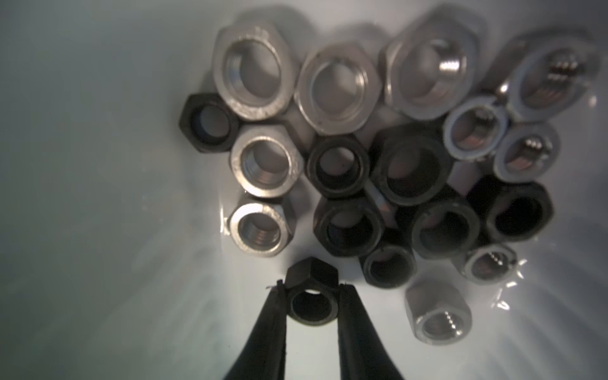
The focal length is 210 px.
| the darker nut at (311, 279) - width | 2.1 cm |
| the small dark nut at (336, 185) grasp width | 2.2 cm |
| estimated depth of the brighter nut at (262, 220) | 9.0 cm |
| spatial distance the small dark nut at (336, 185) to the darker nut at (311, 279) | 3.7 cm |
